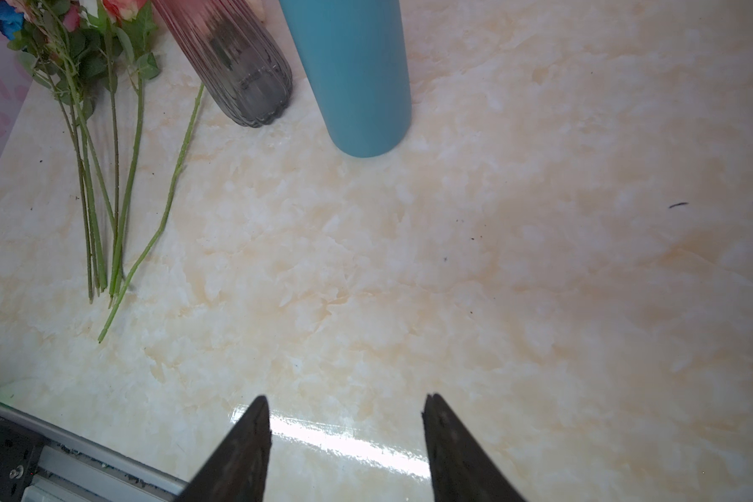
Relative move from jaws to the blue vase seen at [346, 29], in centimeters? 0.4 centimeters right, then 12.6 centimeters up, then 17.4 centimeters forward
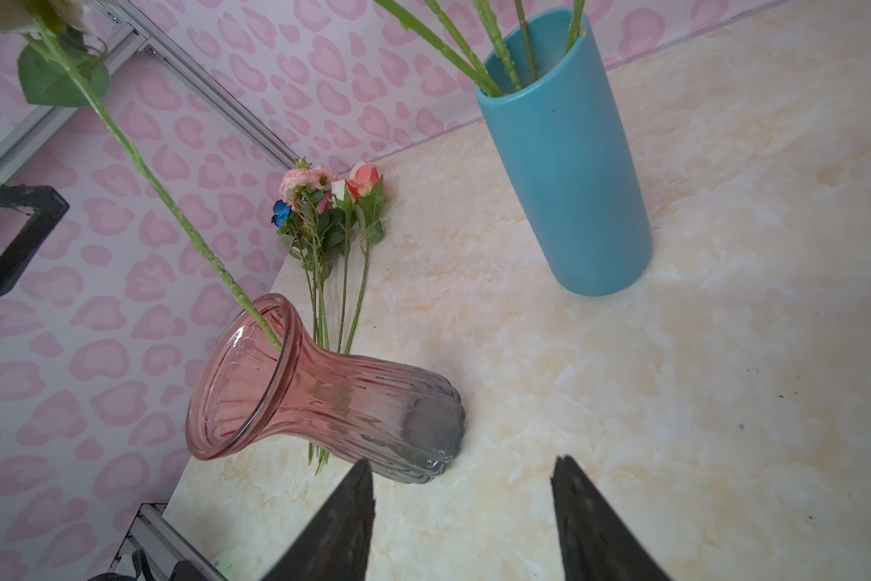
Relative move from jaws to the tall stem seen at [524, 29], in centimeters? 4.3 centimeters right, then 13.1 centimeters up, then 19.2 centimeters forward
